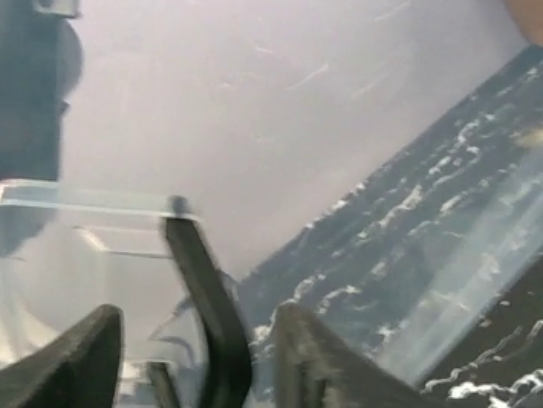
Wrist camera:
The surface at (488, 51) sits 765 millimetres from the camera.
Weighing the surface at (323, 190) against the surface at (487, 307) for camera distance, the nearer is the surface at (487, 307).
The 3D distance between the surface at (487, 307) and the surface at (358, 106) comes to 336 millimetres.
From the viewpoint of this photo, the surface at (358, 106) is 774 millimetres away.
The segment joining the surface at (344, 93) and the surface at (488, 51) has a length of 181 millimetres.
